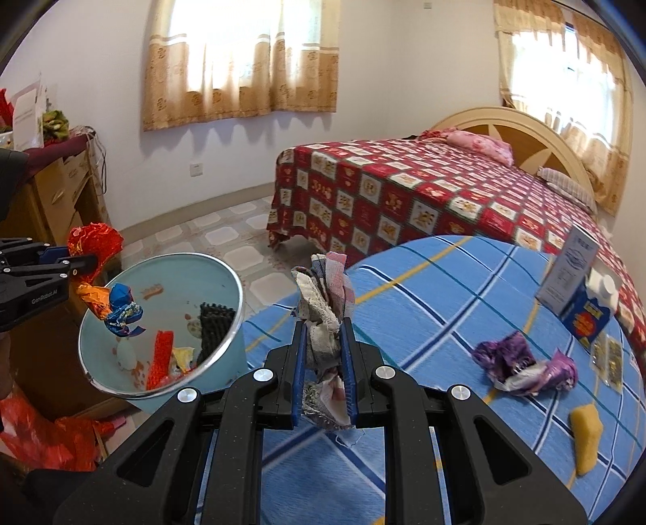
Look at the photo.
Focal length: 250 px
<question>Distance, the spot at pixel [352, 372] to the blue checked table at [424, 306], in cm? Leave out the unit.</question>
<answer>18.9</answer>
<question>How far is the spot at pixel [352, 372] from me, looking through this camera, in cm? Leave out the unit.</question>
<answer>7.6</answer>
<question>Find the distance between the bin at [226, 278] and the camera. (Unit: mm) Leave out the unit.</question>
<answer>295</answer>
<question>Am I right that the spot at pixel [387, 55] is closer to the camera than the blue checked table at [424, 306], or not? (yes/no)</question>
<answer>no</answer>
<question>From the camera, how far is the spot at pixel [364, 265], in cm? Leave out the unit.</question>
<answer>29.6</answer>
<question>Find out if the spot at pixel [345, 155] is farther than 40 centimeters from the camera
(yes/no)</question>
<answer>yes</answer>
